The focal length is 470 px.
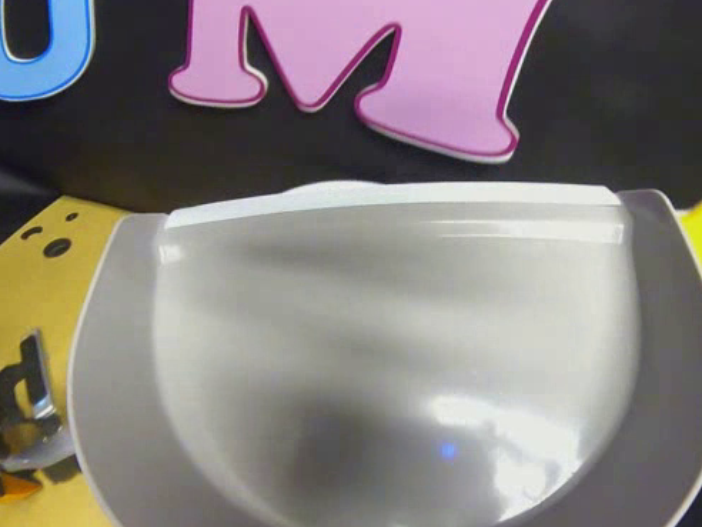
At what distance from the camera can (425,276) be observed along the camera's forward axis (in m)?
0.173

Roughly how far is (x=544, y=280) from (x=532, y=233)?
21mm

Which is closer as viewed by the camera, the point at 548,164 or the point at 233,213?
the point at 233,213

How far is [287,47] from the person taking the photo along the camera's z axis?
1.275ft

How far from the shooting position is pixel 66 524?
35.5cm

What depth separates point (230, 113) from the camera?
0.482 metres

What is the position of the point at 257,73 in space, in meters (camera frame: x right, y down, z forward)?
(-0.095, -0.223, 0.421)

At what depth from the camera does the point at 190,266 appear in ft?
0.622

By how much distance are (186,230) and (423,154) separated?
0.308m

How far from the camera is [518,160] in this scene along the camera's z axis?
401 mm

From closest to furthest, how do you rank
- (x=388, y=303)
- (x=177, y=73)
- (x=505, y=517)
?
(x=505, y=517)
(x=388, y=303)
(x=177, y=73)

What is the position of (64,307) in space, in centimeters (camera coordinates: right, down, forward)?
(-44.6, 4.8, 61.2)

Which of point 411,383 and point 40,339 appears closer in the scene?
point 411,383

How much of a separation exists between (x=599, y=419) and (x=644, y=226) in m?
0.092

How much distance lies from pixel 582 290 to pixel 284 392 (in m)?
0.125

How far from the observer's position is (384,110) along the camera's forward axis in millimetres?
413

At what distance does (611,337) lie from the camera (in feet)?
0.499

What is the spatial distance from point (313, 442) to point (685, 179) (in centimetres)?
39.9

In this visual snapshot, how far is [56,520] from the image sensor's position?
0.357m

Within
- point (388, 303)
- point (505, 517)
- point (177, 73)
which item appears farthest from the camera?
point (177, 73)

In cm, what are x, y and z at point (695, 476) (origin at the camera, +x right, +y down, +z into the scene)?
(9.6, 6.0, 8.6)

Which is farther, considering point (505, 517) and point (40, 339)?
point (40, 339)

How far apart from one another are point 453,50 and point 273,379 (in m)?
0.325
